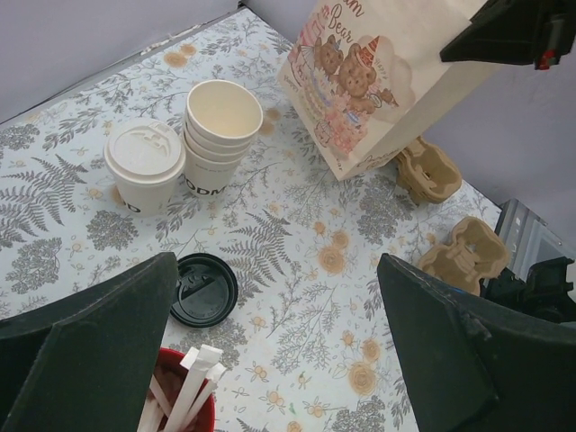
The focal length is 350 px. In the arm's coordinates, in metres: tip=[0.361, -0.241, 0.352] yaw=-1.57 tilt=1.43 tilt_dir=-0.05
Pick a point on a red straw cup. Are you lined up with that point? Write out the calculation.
Red straw cup: pixel (168, 360)
Where the gripper would land if it went straight down: (192, 371)
Error right in the image ~ -0.032 m
Error up in the image ~ -0.007 m (measured in the arm's xy plane; from this camera angle, the point appears above the landing spot)
Image right, in the arm's axes = (cos(yaw), sin(yaw)) = (cos(-1.57), sin(-1.57)) = (0.001, -1.000)
Image up, in the arm's axes = (-sin(yaw), cos(yaw)) = (1.000, 0.001)
Move = error right * image right + error up * image up = -0.032 * (0.001, -1.000) + (-0.007) * (1.000, 0.001) = (-0.007, 0.032) m
Goal = tip + move = (0.361, -0.241) + (-0.007, 0.032) = (0.354, -0.209) m
Distance to move = sqrt((-0.007)**2 + 0.032**2) = 0.033 m
Lined up (within 0.02 m)? 0.033 >= 0.02, so no
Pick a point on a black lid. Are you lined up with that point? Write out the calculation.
Black lid: pixel (207, 285)
Where the gripper would land if it went straight down: (192, 371)
Error right in the image ~ 0.004 m
Error up in the image ~ 0.100 m
Image right, in the arm's axes = (cos(yaw), sin(yaw)) = (cos(-1.57), sin(-1.57)) = (0.001, -1.000)
Image up, in the arm's axes = (-sin(yaw), cos(yaw)) = (1.000, 0.001)
Move = error right * image right + error up * image up = 0.004 * (0.001, -1.000) + 0.100 * (1.000, 0.001) = (0.100, -0.004) m
Goal = tip + move = (0.361, -0.241) + (0.100, -0.004) = (0.461, -0.245) m
Distance to move = sqrt(0.100**2 + (-0.004)**2) = 0.100 m
Lined up (within 0.02 m)? 0.100 >= 0.02, so no
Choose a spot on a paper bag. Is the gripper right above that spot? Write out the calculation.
Paper bag: pixel (364, 78)
Where the gripper would land if it went straight down: (192, 371)
Error right in the image ~ 0.145 m
Error up in the image ~ 0.314 m
Image right, in the arm's axes = (cos(yaw), sin(yaw)) = (cos(-1.57), sin(-1.57)) = (0.001, -1.000)
Image up, in the arm's axes = (-sin(yaw), cos(yaw)) = (1.000, 0.001)
Move = error right * image right + error up * image up = 0.145 * (0.001, -1.000) + 0.314 * (1.000, 0.001) = (0.314, -0.145) m
Goal = tip + move = (0.361, -0.241) + (0.314, -0.145) = (0.675, -0.386) m
Distance to move = sqrt(0.314**2 + (-0.145)**2) = 0.346 m
Lined up (within 0.02 m)? 0.346 >= 0.02, so no
